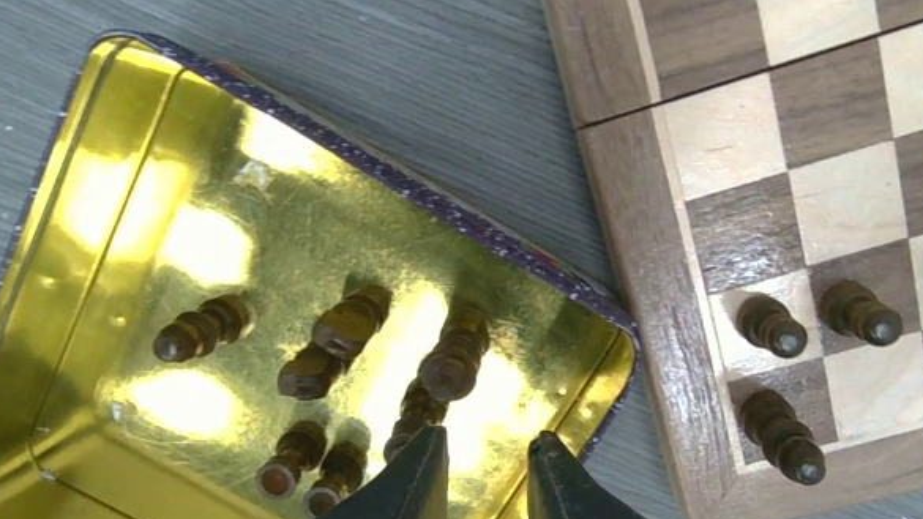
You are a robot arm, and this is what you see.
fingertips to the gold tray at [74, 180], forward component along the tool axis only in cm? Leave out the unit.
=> 8.3
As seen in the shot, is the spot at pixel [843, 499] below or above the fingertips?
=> below
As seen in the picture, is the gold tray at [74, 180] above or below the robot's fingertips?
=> above
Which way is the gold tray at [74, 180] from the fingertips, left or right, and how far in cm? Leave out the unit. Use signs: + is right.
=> -11.8
